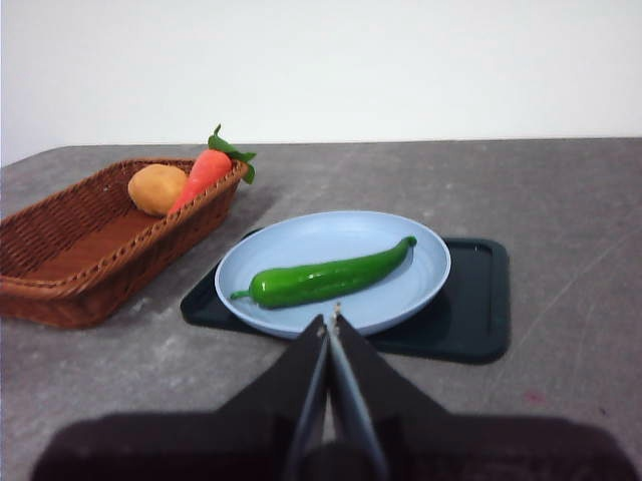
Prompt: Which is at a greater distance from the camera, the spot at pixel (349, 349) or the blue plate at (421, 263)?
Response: the blue plate at (421, 263)

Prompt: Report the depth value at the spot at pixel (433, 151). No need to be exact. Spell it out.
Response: six hundred ninety-six millimetres

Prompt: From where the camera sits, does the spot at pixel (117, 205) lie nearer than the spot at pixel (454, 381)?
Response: no

